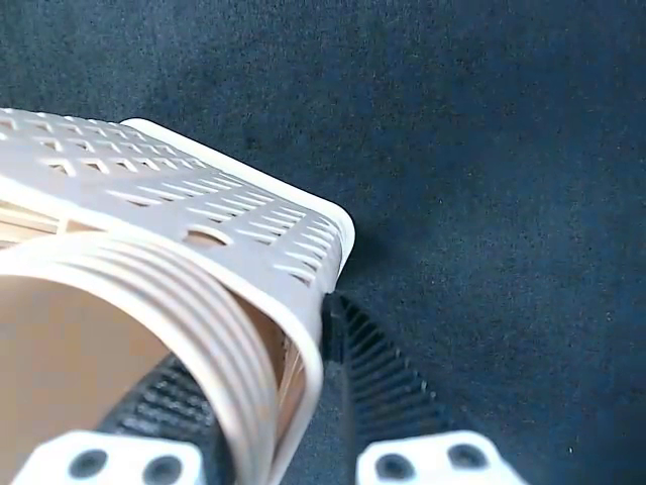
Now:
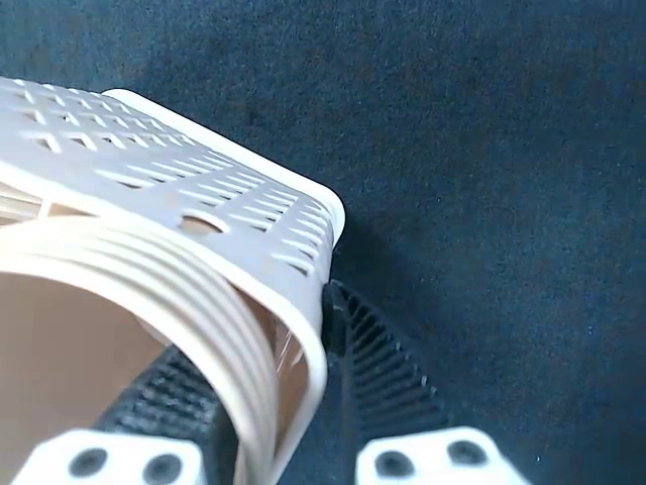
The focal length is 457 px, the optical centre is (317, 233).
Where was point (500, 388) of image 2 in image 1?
[524, 382]
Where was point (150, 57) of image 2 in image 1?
[148, 93]
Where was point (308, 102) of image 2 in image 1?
[302, 120]
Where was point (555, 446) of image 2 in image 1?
[587, 435]
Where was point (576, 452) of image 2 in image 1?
[609, 440]
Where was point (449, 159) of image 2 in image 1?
[446, 160]
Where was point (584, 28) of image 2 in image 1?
[567, 18]
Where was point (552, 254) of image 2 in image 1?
[561, 244]
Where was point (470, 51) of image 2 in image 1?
[455, 53]
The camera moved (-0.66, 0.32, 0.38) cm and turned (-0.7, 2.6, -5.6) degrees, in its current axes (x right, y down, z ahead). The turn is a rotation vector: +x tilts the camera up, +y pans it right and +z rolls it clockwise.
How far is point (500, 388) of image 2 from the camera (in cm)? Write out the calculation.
In image 1: (524, 382)
Lens distortion: small
Corrected for the turn = (524, 382) rotated by (0.7, -2.6, 5.6) degrees = (484, 391)
Parallax in x = 484 − 500 = -16 px
Pixels from centre = 484 − 317 = 167 px
Depth = (focal length × move right − pixels from centre × move ahead) / parallax = (457 × (-0.66) − 167 × 0.38) / (-16) = (-301.62 − 63.46) / (-16) = -365.08 / (-16) = 22.8 cm
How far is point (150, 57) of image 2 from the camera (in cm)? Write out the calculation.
In image 1: (148, 93)
Lens distortion: small
Corrected for the turn = (148, 93) rotated by (0.7, -2.6, 5.6) degrees = (138, 67)
Parallax in x = 138 − 150 = -12 px
Pixels from centre = 138 − 317 = -179 px
Depth = (focal length × move right − pixels from centre × move ahead) / parallax = (457 × (-0.66) − (-179) × 0.38) / (-12) = (-301.62 − (-68.02)) / (-12) = -233.6 / (-12) = 19.5 cm
